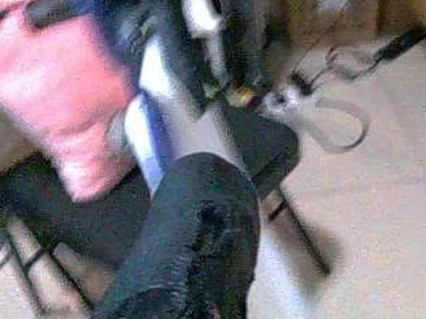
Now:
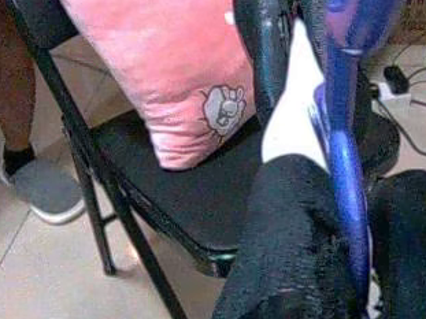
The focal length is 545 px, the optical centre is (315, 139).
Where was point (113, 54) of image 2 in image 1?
[8, 95]
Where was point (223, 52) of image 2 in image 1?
[119, 80]
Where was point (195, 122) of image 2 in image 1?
[101, 150]
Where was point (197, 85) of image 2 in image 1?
[100, 113]
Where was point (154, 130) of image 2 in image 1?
[63, 163]
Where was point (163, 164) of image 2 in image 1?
[77, 196]
